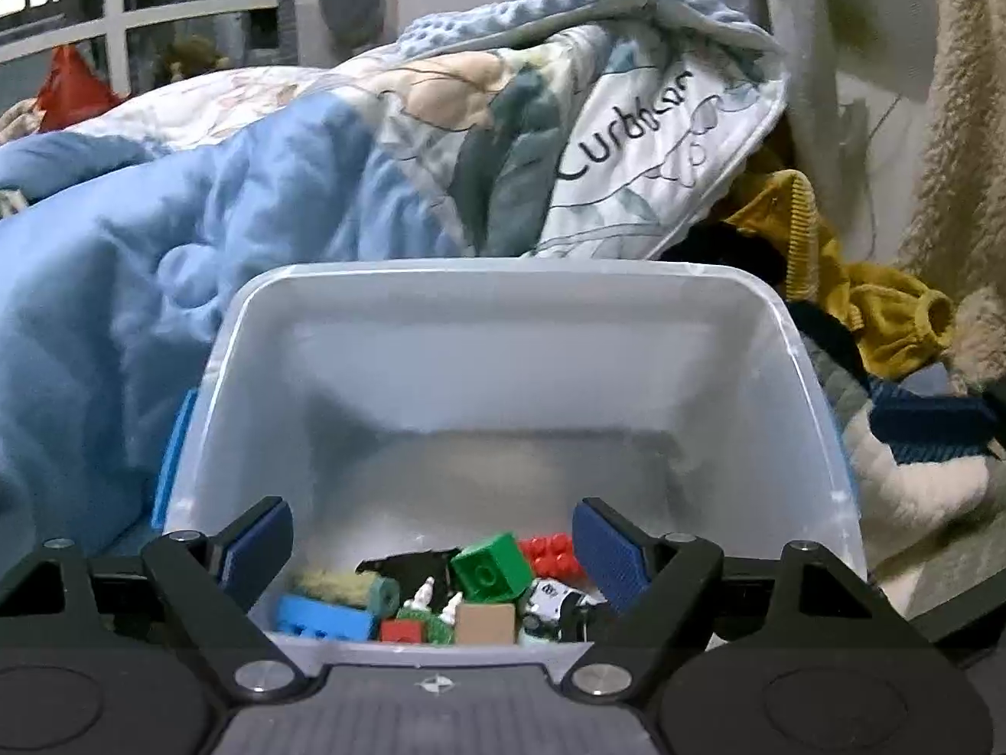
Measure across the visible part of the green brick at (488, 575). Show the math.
True size ≈ 4.0 cm
Edge pixels: (456, 587), (528, 561)
Size in pixels = sqrt((528 - 456)^2 + (587 - 561)^2) = 77 px
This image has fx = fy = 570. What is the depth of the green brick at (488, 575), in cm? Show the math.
Distance = focal length * true size / size in pixels = 570 * 4.0 / 77 = 29.6 cm
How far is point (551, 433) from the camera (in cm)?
36.0
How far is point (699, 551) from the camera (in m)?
0.090
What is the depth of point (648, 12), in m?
0.377
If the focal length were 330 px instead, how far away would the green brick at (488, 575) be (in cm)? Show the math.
Distance = focal length * true size / size in pixels = 330 * 4.0 / 77 = 17.1 cm
